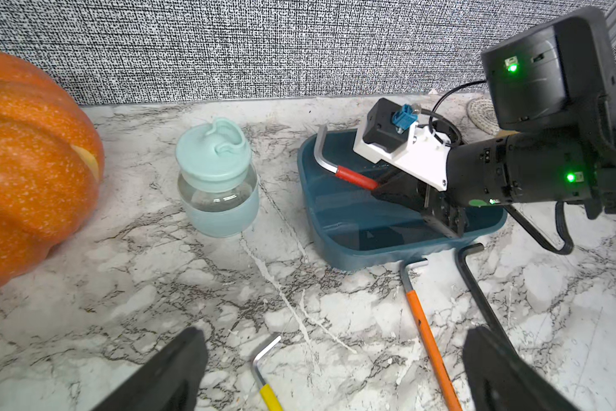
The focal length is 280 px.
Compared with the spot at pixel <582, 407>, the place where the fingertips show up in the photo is higher.
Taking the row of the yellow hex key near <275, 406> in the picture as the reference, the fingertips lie above it.
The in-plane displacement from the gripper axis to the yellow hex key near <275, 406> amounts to 46 mm left and 177 mm down.
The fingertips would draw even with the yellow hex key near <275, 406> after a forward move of 68 mm.
